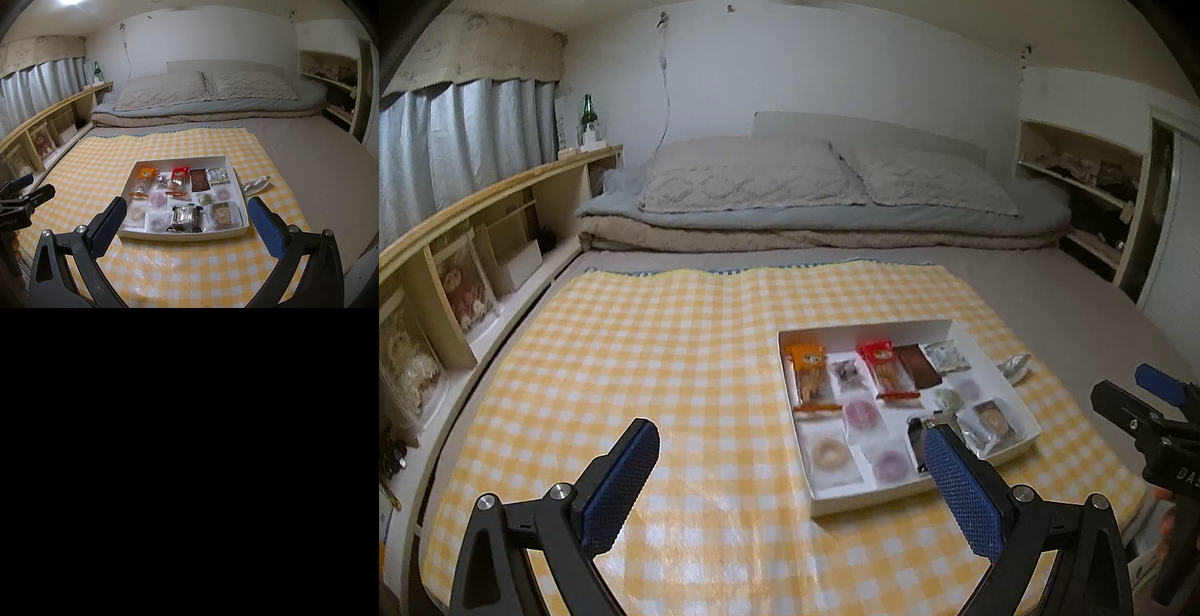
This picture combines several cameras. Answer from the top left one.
Prompt: Please estimate how far the brown pack at x=199, y=180 lies from pixel x=230, y=213. [inches]
Response: about 6.2 in

Prompt: Depth to the yellow checked cloth at x=99, y=166, please. [inches]
Response: about 21.8 in

Prompt: Work out how far the orange pack at x=144, y=178 is from the camera's viewpoint. [inches]
Response: about 17.3 in

Prompt: i need the depth for the brown pack at x=199, y=180
[inches]
Response: about 17.1 in

Prompt: Between the red pack at x=178, y=180 and pixel x=195, y=80, how far is it in inches?
Response: about 33.8 in

Prompt: What's the camera's distance to the white shallow box at x=185, y=235 in inches?
Response: about 10.1 in

Prompt: Could you figure out which of pixel x=230, y=213 and pixel x=250, y=182 is farther away?
Response: pixel x=250, y=182

Prompt: closer to camera: pixel x=117, y=267 or the red pack at x=178, y=180?
Response: pixel x=117, y=267

